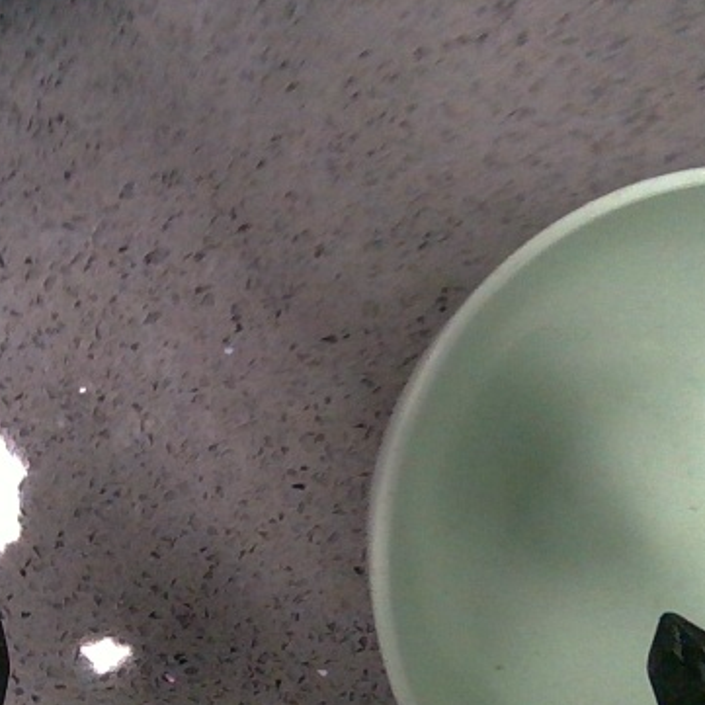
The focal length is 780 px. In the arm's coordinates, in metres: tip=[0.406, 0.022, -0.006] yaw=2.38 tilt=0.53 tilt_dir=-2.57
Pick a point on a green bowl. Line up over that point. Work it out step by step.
Green bowl: pixel (629, 440)
Spot straight below the gripper: (234, 554)
Error right in the image ≈ 0.091 m
Error up in the image ≈ 0.029 m
Image right, in the arm's axes = (cos(yaw), sin(yaw)) = (cos(2.38), sin(2.38)) = (-0.724, 0.690)
Image up, in the arm's axes = (-sin(yaw), cos(yaw)) = (-0.690, -0.724)
Move = error right × image right + error up × image up = 0.091 × (-0.724, 0.690) + 0.029 × (-0.690, -0.724) = (-0.086, 0.042) m
Goal = tip + move = (0.406, 0.022) + (-0.086, 0.042) = (0.320, 0.064) m
Distance to move = √((-0.086)² + 0.042²) = 0.096 m
Already lined up (within 0.02 m)? 0.096 ≥ 0.02, so no
